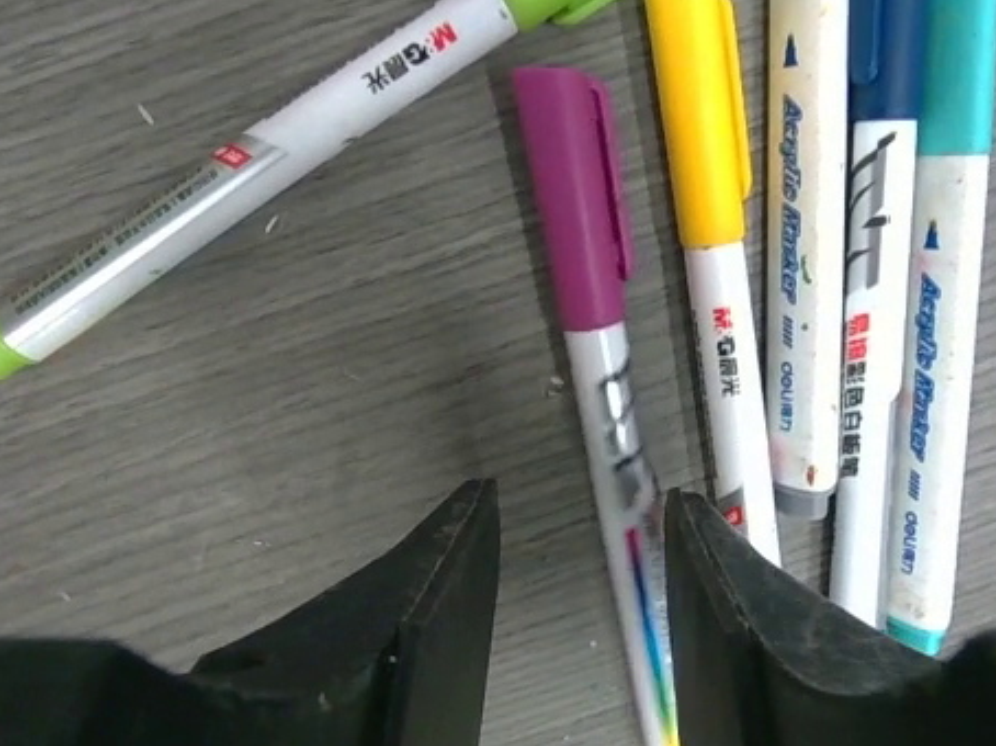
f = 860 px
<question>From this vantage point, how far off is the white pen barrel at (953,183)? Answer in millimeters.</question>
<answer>142</answer>
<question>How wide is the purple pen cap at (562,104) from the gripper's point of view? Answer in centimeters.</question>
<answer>1.4</answer>
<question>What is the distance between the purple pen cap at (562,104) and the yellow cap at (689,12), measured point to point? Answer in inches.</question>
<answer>1.0</answer>
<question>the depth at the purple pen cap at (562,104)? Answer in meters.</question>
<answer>0.127</answer>
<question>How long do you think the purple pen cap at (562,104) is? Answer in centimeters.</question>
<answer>4.0</answer>
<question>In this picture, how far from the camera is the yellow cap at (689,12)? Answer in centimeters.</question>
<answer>12.9</answer>
